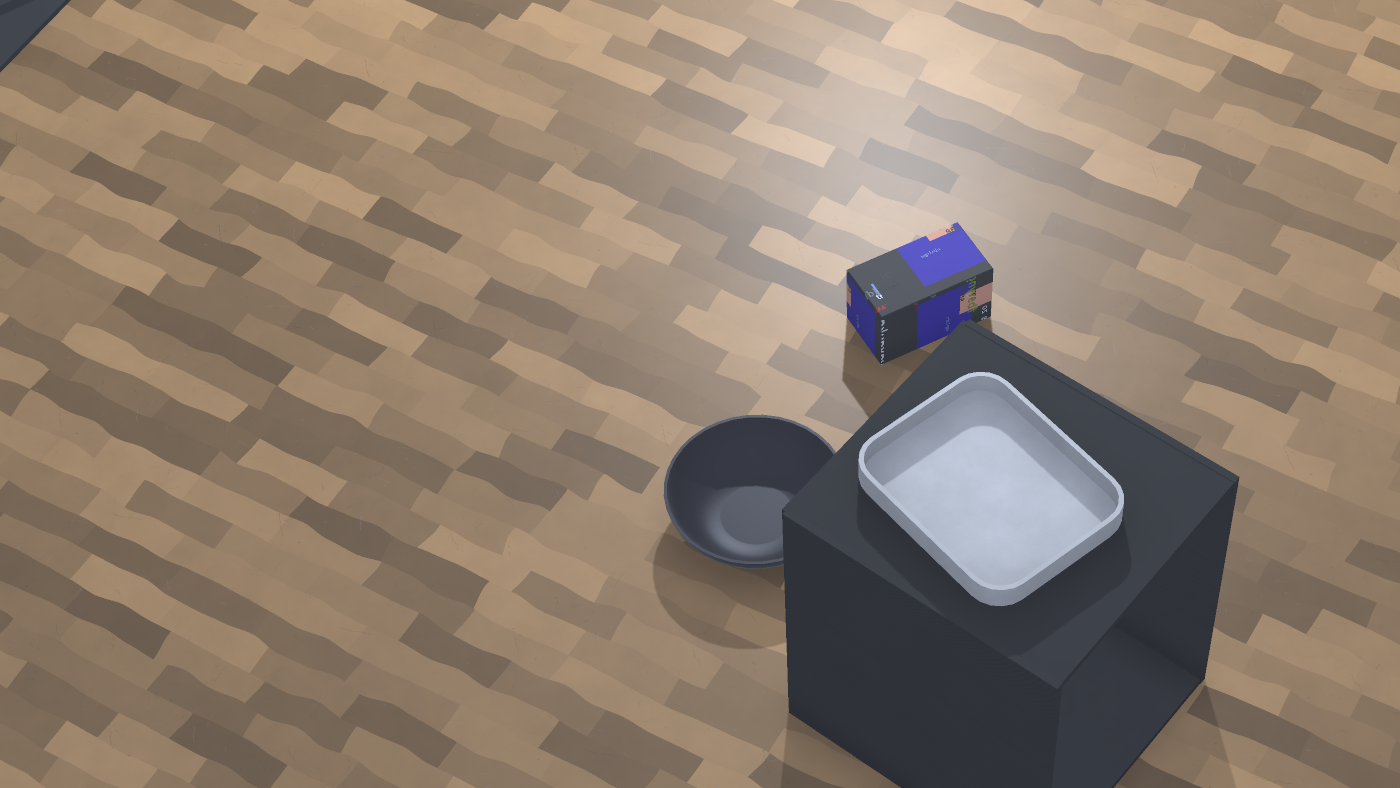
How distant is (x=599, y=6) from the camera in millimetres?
3230

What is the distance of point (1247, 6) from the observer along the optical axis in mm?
3191

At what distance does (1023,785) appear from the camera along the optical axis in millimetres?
2477

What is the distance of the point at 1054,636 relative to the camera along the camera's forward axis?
2361 millimetres

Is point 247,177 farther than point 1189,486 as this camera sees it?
Yes

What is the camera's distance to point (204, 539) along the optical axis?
282.7 cm

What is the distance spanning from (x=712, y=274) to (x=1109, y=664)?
58.8cm

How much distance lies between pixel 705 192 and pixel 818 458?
375mm

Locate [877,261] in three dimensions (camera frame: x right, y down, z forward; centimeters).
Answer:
(17.1, -12.7, 290.3)

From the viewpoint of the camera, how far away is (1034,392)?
250.7 centimetres

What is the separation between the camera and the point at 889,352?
9.548 feet

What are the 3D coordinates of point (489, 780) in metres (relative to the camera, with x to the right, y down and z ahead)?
(-0.185, 0.340, 2.657)

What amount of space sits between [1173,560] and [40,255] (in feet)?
3.945

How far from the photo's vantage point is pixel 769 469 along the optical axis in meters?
2.841

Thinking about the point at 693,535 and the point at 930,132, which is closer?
the point at 693,535

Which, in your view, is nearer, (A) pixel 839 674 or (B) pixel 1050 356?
(A) pixel 839 674

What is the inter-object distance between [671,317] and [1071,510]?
651 mm

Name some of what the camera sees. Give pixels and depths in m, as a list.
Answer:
- bowl (741,486): 2.834 m
- box (919,292): 2.877 m
